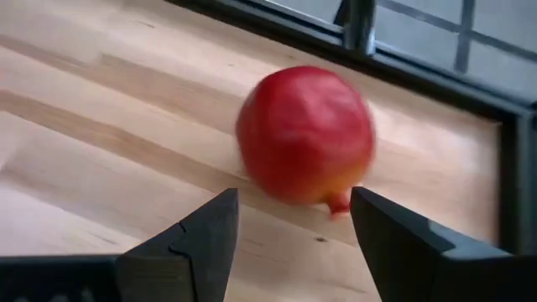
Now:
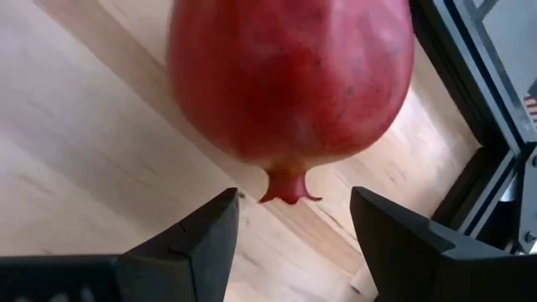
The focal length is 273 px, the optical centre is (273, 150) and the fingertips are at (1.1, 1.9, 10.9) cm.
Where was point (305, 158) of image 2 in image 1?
[341, 179]
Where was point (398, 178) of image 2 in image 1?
[441, 180]
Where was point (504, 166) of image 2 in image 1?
[524, 129]
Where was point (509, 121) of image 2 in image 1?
[500, 97]
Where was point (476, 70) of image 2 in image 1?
[440, 80]
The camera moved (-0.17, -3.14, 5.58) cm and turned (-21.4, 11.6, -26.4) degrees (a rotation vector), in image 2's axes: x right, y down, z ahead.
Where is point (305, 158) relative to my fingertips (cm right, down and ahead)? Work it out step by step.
Match in image 1: (341, 179)
Lens distortion: small
Corrected for the turn = (341, 179) rotated by (21.4, -11.6, 26.4) degrees = (290, 94)
Disparity in y = 94 - 158 = -64 px
Pixels from centre = 94 - 150 = -56 px
Depth = (focal length * move down - pixels from centre * move ahead) / disparity = (273 * (-3.14) - (-56) * 5.58) / (-64) = (-857.22 - (-312.48)) / (-64) = -544.74 / (-64) = 8.5 cm
Right of the camera = (x - centre x) * depth / focal length = (305 - 273) * 8.5 / 273 = 1.0 cm
Down from the camera = (y - centre y) * depth / focal length = (158 - 150) * 8.5 / 273 = 0.2 cm
From the fingertips = (right, down, depth) - fingertips = (1.0, 0.2, 8.5) - (1.1, 1.9, 10.9) = (-0.1, -1.7, -2.4) cm
If I closed now, would that point be between the fingertips? no
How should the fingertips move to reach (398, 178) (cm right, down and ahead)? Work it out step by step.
Match in image 1: (441, 180)
Lens distortion: small
Corrected for the turn = (441, 180) rotated by (21.4, -11.6, 26.4) degrees = (367, 135)
Disparity in y = 135 - 178 = -43 px
Pixels from centre = 135 - 150 = -15 px
Depth = (focal length * move down - pixels from centre * move ahead) / disparity = (273 * (-3.14) - (-15) * 5.58) / (-43) = (-857.22 - (-83.7)) / (-43) = -773.52 / (-43) = 18.0 cm
Right of the camera = (x - centre x) * depth / focal length = (398 - 273) * 18.0 / 273 = 8.2 cm
Down from the camera = (y - centre y) * depth / focal length = (178 - 150) * 18.0 / 273 = 1.8 cm
From the fingertips = (right, down, depth) - fingertips = (8.2, 1.8, 18.0) - (1.1, 1.9, 10.9) = (7.1, -0.1, 7.1) cm
If I closed now, would that point be between the fingertips? no
